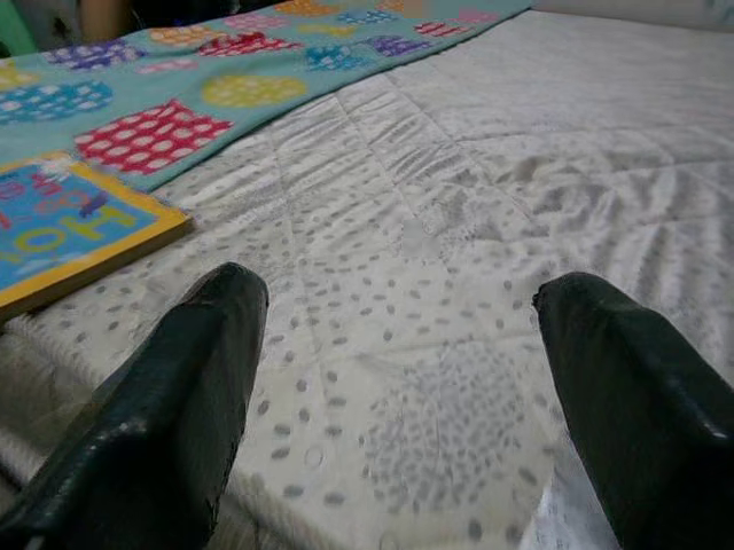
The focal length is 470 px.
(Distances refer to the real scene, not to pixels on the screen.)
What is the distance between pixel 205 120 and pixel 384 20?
0.64 meters

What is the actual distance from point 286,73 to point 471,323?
0.54 meters

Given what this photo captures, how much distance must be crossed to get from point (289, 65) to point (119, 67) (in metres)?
0.25

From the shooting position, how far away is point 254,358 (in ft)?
0.31

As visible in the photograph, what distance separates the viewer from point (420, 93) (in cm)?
64.4

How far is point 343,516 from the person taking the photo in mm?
191

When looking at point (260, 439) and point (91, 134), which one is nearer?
point (260, 439)

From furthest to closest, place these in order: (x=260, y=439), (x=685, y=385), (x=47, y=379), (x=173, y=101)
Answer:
(x=173, y=101) → (x=47, y=379) → (x=260, y=439) → (x=685, y=385)

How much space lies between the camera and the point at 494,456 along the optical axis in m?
0.21

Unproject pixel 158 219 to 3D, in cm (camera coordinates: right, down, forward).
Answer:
(-16.3, -3.9, 35.8)

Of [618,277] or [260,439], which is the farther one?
[618,277]

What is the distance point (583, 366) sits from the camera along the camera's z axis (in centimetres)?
8.3

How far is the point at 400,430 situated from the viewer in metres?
0.22

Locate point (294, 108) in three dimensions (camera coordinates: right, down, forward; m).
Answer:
(-0.095, -0.202, 0.578)

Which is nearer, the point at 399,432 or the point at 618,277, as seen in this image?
the point at 399,432

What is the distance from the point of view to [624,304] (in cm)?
7.9

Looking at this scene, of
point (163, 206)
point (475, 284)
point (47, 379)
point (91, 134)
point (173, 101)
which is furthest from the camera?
point (173, 101)

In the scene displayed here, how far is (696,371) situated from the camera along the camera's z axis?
63mm

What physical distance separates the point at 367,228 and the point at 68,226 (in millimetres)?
225

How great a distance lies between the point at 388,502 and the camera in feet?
0.64

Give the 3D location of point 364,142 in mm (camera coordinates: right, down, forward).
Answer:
(-6, -138, 503)

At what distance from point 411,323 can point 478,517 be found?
11.6 centimetres

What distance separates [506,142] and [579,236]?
7.43 inches
